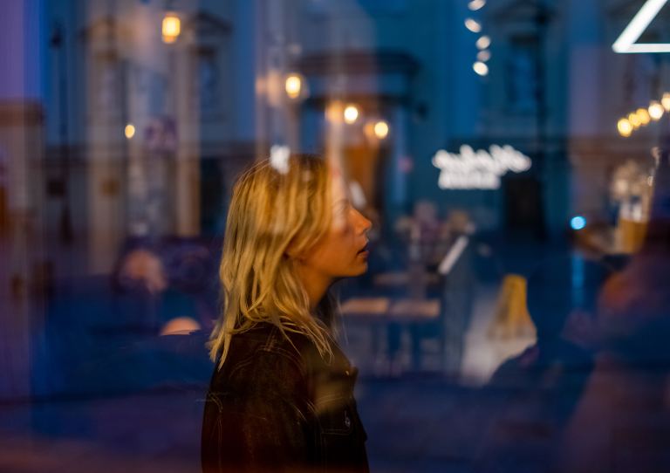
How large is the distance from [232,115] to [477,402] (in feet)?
23.8

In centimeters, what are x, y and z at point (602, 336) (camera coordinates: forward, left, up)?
(399, -124, -46)

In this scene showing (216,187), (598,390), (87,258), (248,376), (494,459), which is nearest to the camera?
(248,376)

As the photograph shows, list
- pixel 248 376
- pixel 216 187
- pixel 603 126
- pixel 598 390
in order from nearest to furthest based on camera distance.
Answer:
pixel 248 376, pixel 598 390, pixel 603 126, pixel 216 187

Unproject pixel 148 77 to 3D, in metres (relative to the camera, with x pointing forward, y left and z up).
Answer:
(13.95, 3.03, 2.59)

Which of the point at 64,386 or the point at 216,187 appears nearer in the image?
the point at 64,386

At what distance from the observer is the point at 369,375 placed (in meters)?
6.28

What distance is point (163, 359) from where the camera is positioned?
2555 mm

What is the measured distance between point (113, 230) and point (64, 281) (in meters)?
1.73

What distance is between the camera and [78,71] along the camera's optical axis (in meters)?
14.6

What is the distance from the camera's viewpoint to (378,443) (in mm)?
4496

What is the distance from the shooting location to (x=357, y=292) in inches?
289

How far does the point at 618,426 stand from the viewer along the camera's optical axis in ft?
15.7

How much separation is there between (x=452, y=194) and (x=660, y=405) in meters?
5.33

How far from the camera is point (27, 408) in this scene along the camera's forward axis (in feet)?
17.7

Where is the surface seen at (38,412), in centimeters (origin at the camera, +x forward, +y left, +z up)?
(530, 183, -109)

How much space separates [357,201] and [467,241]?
152cm

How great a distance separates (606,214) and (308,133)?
5473 millimetres

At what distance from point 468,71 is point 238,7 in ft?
11.3

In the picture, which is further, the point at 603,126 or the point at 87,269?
the point at 87,269

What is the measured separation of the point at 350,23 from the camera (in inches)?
442

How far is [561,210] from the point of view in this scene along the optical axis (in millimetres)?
10719

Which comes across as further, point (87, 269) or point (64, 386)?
point (87, 269)
